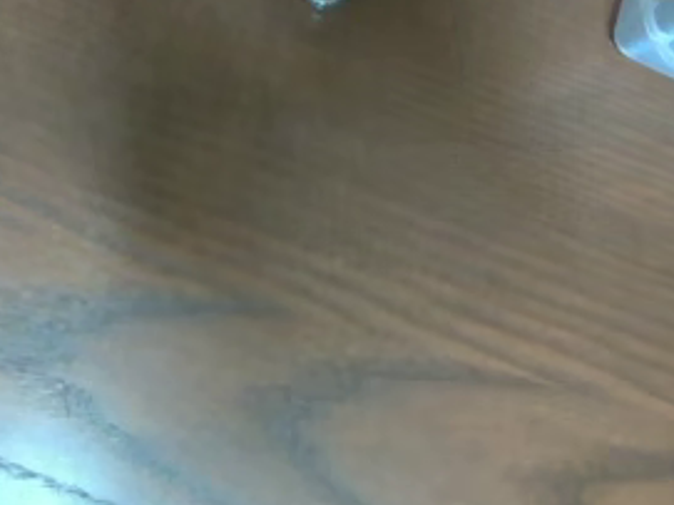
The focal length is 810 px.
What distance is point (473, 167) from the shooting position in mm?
309

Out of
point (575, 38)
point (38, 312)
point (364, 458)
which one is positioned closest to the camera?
point (38, 312)

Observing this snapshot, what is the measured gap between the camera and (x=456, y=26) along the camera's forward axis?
309 mm

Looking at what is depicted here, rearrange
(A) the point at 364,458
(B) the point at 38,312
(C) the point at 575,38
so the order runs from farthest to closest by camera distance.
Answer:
(C) the point at 575,38
(A) the point at 364,458
(B) the point at 38,312

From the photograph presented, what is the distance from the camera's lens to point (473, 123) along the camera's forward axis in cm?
30.9

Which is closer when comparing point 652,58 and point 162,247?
point 162,247

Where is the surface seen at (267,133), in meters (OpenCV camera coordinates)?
(-0.026, -0.044, 0.292)

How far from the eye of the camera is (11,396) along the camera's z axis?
271mm

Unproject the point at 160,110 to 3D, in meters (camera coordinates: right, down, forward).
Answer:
(-0.063, -0.051, 0.284)

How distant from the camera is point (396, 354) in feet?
0.986

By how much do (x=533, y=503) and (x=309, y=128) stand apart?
162 millimetres

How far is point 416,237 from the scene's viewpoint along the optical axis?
0.995 feet

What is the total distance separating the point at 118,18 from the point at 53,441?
149 millimetres

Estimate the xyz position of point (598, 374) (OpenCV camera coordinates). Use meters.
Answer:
(0.099, 0.046, 0.318)

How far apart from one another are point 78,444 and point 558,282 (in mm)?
185

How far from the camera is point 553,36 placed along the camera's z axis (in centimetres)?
31.8

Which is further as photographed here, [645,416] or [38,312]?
[645,416]

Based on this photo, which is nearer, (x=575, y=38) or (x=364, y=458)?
(x=364, y=458)

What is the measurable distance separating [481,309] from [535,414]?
4.4 cm

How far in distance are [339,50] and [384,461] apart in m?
0.151

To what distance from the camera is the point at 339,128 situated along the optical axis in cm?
29.8

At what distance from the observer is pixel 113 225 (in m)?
0.279

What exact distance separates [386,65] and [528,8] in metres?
0.063
